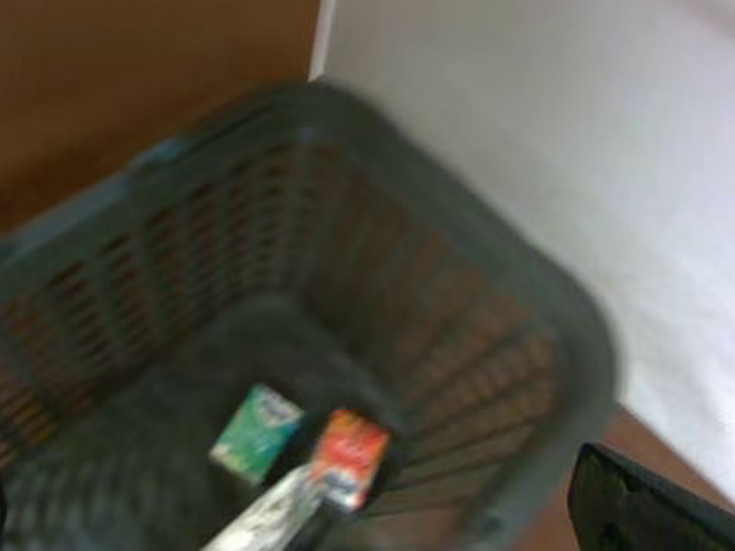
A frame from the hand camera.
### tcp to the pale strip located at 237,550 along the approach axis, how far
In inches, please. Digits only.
9.0

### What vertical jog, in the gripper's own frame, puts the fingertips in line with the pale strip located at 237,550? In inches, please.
down by 12.1

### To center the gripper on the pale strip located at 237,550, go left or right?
left

